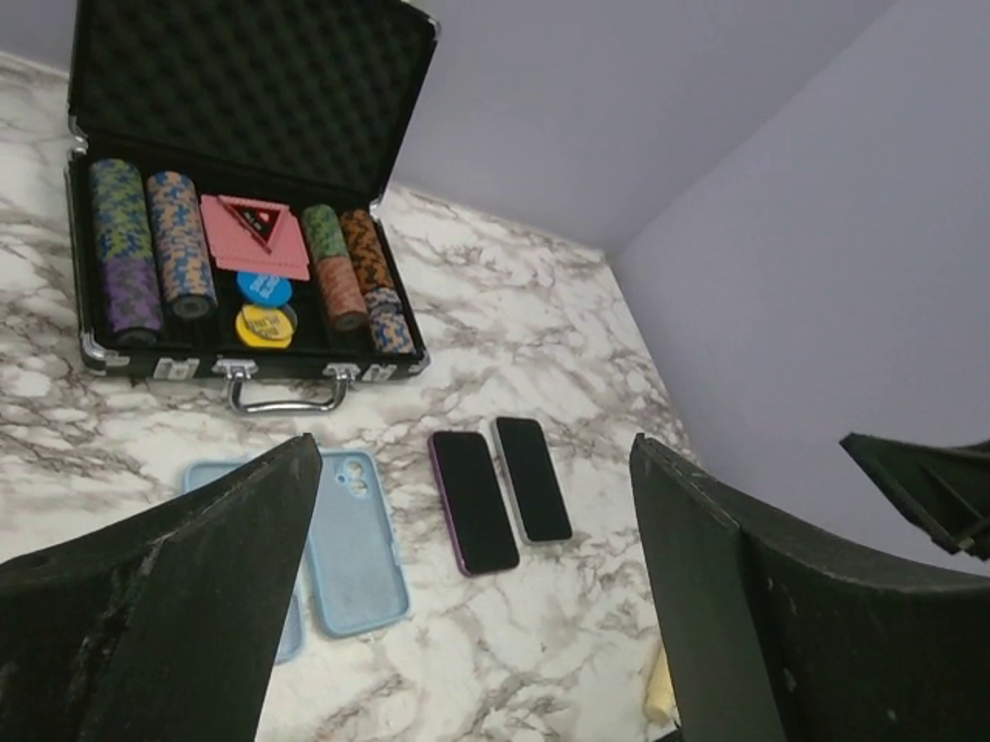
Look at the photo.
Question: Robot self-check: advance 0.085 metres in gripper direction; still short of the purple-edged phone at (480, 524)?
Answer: Yes.

